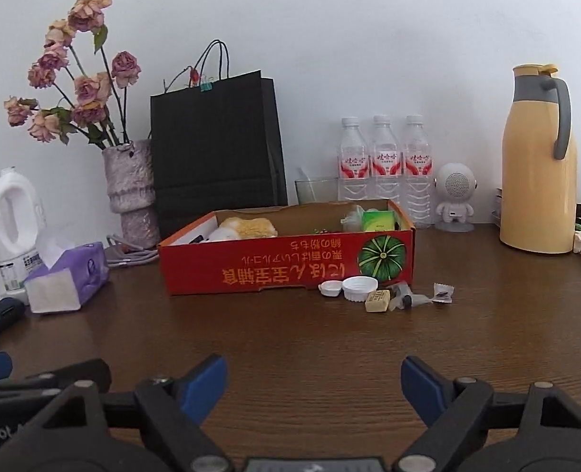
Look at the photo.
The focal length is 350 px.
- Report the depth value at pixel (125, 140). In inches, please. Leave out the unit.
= 26.7
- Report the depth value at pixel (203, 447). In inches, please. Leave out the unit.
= 2.3
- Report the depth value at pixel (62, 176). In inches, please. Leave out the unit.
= 33.8
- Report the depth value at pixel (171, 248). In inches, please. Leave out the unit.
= 17.2
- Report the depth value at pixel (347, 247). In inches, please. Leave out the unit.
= 16.1
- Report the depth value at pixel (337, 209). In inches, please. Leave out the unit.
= 24.4
